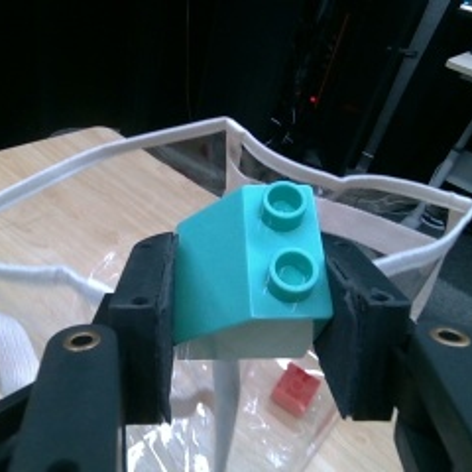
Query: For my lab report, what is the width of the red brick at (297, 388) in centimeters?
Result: 3 centimeters
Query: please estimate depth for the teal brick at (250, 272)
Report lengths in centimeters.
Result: 8 centimeters
